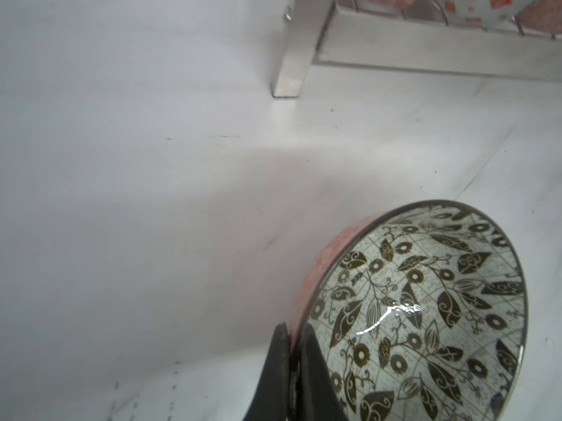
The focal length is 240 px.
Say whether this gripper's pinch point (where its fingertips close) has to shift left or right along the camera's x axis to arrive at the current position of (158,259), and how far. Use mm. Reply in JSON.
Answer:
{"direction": "left", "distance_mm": 76}

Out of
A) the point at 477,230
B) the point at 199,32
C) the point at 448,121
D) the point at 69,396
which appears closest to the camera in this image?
the point at 477,230

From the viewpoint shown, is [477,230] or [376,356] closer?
[477,230]

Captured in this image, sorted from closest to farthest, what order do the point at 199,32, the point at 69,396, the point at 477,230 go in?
1. the point at 477,230
2. the point at 69,396
3. the point at 199,32

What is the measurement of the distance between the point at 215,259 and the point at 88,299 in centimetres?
6.7

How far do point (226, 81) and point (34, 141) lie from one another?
11.6 centimetres

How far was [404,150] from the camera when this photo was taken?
186mm

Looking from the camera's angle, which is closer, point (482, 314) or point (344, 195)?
point (482, 314)

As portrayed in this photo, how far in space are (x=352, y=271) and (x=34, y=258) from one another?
0.570 feet

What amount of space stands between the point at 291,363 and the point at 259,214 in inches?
3.64

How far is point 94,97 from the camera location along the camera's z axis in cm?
15.2

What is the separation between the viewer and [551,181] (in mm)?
211

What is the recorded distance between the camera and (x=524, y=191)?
0.666 feet

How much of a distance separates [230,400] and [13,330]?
114 millimetres

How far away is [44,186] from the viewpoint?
0.139 m

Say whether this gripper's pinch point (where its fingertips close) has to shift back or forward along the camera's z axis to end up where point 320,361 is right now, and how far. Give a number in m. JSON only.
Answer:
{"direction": "back", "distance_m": 0.021}

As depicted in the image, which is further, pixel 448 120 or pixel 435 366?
pixel 448 120

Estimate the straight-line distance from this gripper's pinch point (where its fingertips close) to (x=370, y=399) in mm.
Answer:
71

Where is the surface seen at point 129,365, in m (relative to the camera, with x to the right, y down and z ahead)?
(-0.080, 0.077, 0.133)

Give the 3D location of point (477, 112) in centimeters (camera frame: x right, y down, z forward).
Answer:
(18.5, -8.6, 20.9)

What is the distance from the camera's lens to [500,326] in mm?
114

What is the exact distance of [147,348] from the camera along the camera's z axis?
13.6 cm

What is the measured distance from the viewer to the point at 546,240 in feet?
0.649

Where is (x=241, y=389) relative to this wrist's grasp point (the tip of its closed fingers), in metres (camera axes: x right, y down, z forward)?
(-0.027, 0.048, 0.045)

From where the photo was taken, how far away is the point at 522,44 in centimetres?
13.9

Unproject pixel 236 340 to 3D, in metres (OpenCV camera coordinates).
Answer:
(-0.026, 0.072, 0.144)

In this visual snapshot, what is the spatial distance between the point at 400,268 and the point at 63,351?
7.40 inches
